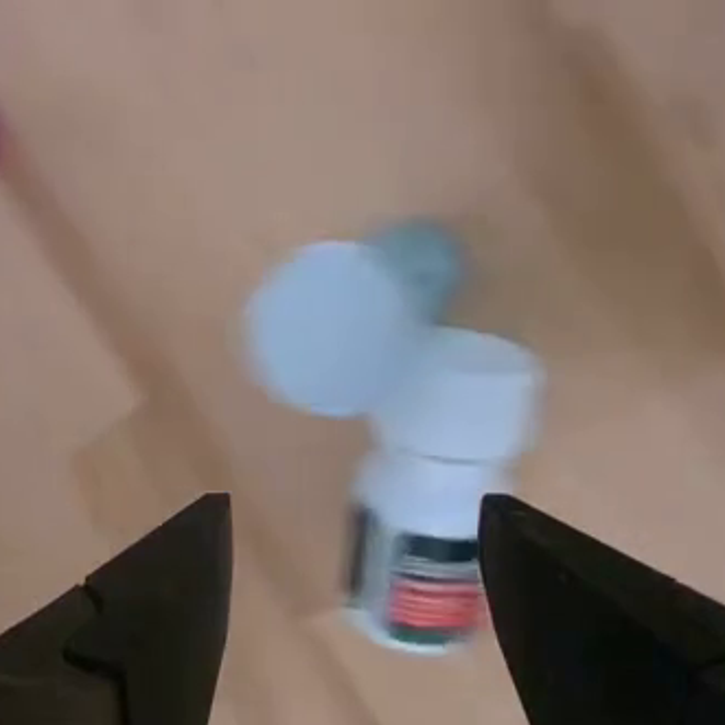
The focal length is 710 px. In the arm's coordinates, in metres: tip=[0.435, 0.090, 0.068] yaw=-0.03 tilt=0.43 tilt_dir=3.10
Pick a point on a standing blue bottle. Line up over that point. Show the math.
Standing blue bottle: pixel (336, 329)
Where the gripper would land: (406, 461)
Error right in the image: about -0.008 m
Error up in the image: about 0.028 m
Image right, in the arm's axes = (cos(yaw), sin(yaw)) = (cos(-0.03), sin(-0.03)) = (1.000, -0.030)
Image up, in the arm's axes = (-sin(yaw), cos(yaw)) = (0.030, 1.000)
Move = error right * image right + error up * image up = -0.008 * (1.000, -0.030) + 0.028 * (0.030, 1.000) = (-0.007, 0.028) m
New position = tip + move = (0.435, 0.090) + (-0.007, 0.028) = (0.428, 0.118) m
Distance to move = sqrt((-0.007)^2 + 0.028^2) = 0.029 m
Lined up before the move (within 0.02 m)? 0.029 >= 0.02, so no
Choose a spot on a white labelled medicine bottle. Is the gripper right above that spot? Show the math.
White labelled medicine bottle: pixel (432, 526)
Where the gripper would land: (406, 461)
Error right in the image: about 0.005 m
Error up in the image: about -0.011 m
Image right, in the arm's axes = (cos(yaw), sin(yaw)) = (cos(-0.03), sin(-0.03)) = (1.000, -0.030)
Image up, in the arm's axes = (-sin(yaw), cos(yaw)) = (0.030, 1.000)
Move = error right * image right + error up * image up = 0.005 * (1.000, -0.030) + (-0.011) * (0.030, 1.000) = (0.005, -0.011) m
New position = tip + move = (0.435, 0.090) + (0.005, -0.011) = (0.440, 0.079) m
Distance to move = sqrt(0.005^2 + (-0.011)^2) = 0.012 m
Lined up (within 0.02 m)? 0.012 < 0.02, so yes
